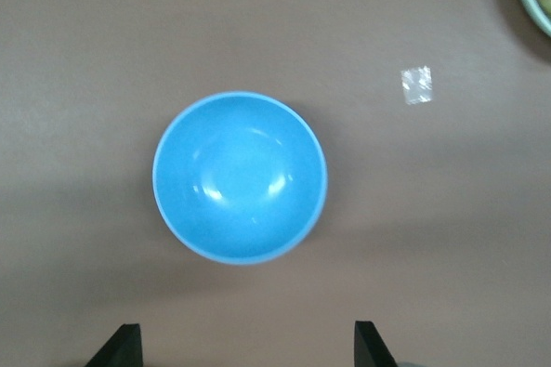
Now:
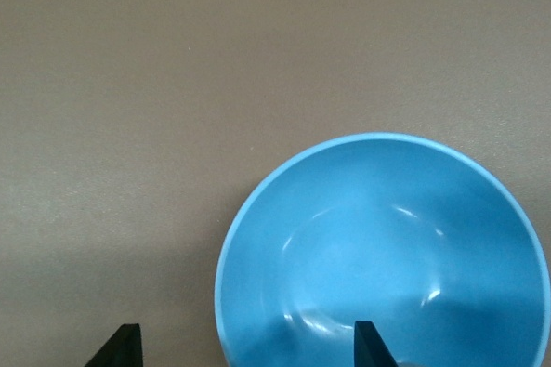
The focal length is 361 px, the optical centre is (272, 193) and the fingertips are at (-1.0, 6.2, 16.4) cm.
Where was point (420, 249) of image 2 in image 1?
[271, 154]
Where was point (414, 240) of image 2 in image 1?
[268, 149]
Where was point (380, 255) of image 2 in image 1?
[250, 158]
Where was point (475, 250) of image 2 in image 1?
[295, 153]
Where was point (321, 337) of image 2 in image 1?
[220, 205]
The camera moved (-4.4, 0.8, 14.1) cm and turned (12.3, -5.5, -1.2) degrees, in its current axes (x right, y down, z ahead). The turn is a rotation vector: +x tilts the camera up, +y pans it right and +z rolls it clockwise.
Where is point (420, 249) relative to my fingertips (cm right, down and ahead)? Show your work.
Match in image 1: (271, 154)
Lens distortion: small
Without the rotation = (271, 154) rotated by (-12.3, 5.5, 1.2) degrees = (306, 232)
Disparity in x = 306 - 420 = -114 px
Pixels from centre = 306 - 272 = 34 px
Depth = (focal length * move right - pixels from centre * move ahead) / disparity = (361 * (-4.4) - 34 * 14.1) / (-114) = (-1588.4 - 479.4) / (-114) = -2067.8 / (-114) = 18.1 cm
Right of the camera = (x - centre x) * depth / focal length = (420 - 272) * 18.1 / 361 = 7.4 cm
Down from the camera = (y - centre y) * depth / focal length = (249 - 193) * 18.1 / 361 = 2.8 cm
From the fingertips = (right, down, depth) - fingertips = (7.4, 2.8, 18.1) - (-1.0, 6.2, 16.4) = (8.4, -3.4, 1.7) cm
Is that point where the fingertips would close? no
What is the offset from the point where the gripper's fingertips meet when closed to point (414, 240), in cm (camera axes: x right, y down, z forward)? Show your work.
Match in image 1: (268, 149)
Lens distortion: small
Without the rotation = (268, 149) rotated by (-12.3, 5.5, 1.2) degrees = (303, 227)
Disparity in x = 303 - 414 = -111 px
Pixels from centre = 303 - 272 = 31 px
Depth = (focal length * move right - pixels from centre * move ahead) / disparity = (361 * (-4.4) - 31 * 14.1) / (-111) = (-1588.4 - 437.1) / (-111) = -2025.5 / (-111) = 18.2 cm
Right of the camera = (x - centre x) * depth / focal length = (414 - 272) * 18.2 / 361 = 7.2 cm
Down from the camera = (y - centre y) * depth / focal length = (240 - 193) * 18.2 / 361 = 2.4 cm
From the fingertips = (right, down, depth) - fingertips = (7.2, 2.4, 18.2) - (-1.0, 6.2, 16.4) = (8.2, -3.8, 1.8) cm
Is that point where the fingertips would close? no
